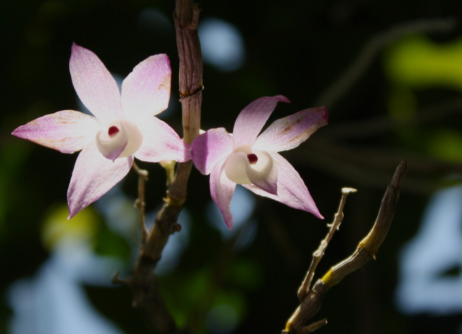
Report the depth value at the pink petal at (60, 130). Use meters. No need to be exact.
0.16 meters.
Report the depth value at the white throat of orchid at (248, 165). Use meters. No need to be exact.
0.16 meters.
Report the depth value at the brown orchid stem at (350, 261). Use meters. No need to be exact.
0.16 meters.
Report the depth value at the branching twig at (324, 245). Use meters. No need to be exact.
0.17 meters.
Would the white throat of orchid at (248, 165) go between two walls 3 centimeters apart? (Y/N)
Y.
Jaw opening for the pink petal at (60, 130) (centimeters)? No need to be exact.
1 centimeter.
